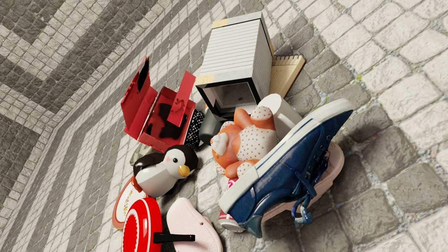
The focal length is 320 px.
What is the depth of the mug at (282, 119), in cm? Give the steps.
Edges: (262, 99), (291, 129)
Actual size ≈ 9.4 cm
Apparent size = √((291 − 262)² + (129 − 99)²) = 42 px
Depth = focal length × actual size / apparent size = 320 × 9.4 / 42 = 71.6 cm
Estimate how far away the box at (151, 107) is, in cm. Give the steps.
Edges: (149, 56), (149, 145)
Actual size ≈ 27.9 cm
Apparent size = 145 − 56 = 89 px
Depth = focal length × actual size / apparent size = 320 × 27.9 / 89 = 100.3 cm
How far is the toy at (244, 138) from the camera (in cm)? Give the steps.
Edges: (216, 166), (273, 115)
Actual size ≈ 16.6 cm
Apparent size = √((273 − 216)² + (166 − 115)²) = 76 px
Depth = focal length × actual size / apparent size = 320 × 16.6 / 76 = 69.9 cm
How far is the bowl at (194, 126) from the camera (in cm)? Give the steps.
Edges: (201, 111), (190, 147)
Actual size ≈ 11.7 cm
Apparent size = √((201 − 190)² + (147 − 111)²) = 38 px
Depth = focal length × actual size / apparent size = 320 × 11.7 / 38 = 98.5 cm
